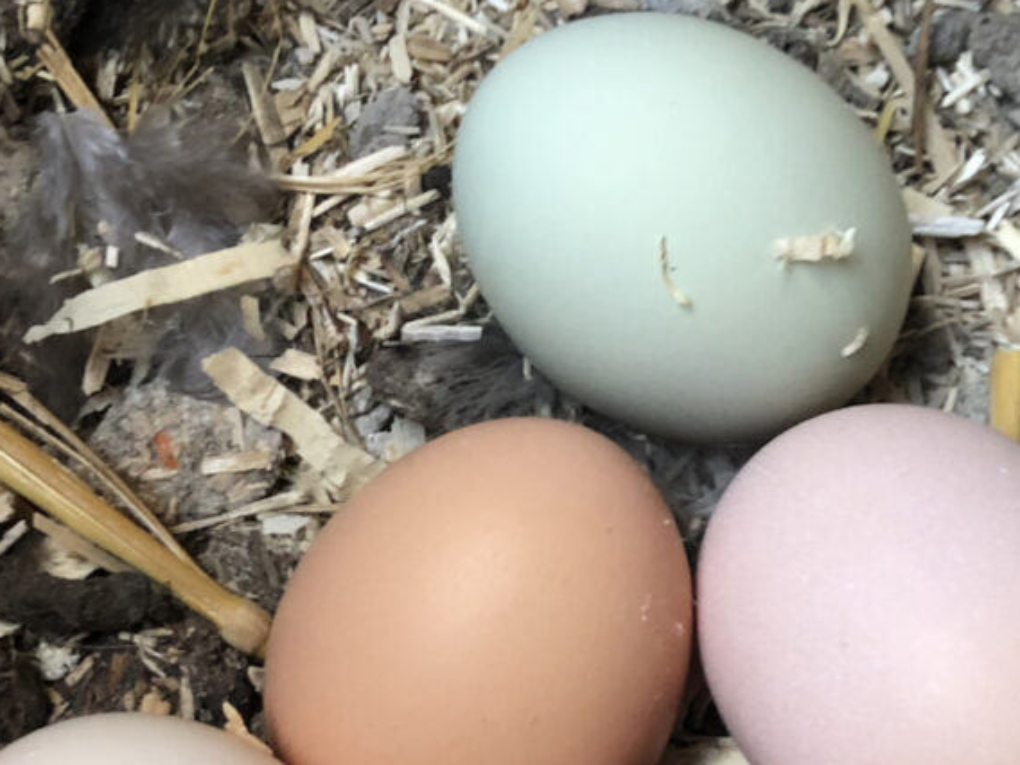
<question>Which of the surface at (175, 196) and the blue-green egg @ (683, 227) is at the greater distance from the camera?</question>
<answer>the surface at (175, 196)</answer>
<question>Please determine how far apart the surface at (923, 606) and the blue-green egg @ (683, 227) are. In millimetres, please. A rough figure will do. Say it as you would aloud.</question>
<answer>forty-six millimetres</answer>
<question>Seen from the camera, which is farther off, the surface at (976, 369) or the surface at (923, 606)?</question>
<answer>the surface at (976, 369)</answer>
<question>Camera distance of the pink egg @ (940, 659), in millimetres? A rough figure will do. Say it as you would aloud.</question>
<answer>two hundred eleven millimetres</answer>
<question>Has the surface at (963, 715) got more than 500 millimetres of space between it and the camera? Write 1 for yes and 0 for no.</question>
<answer>0</answer>
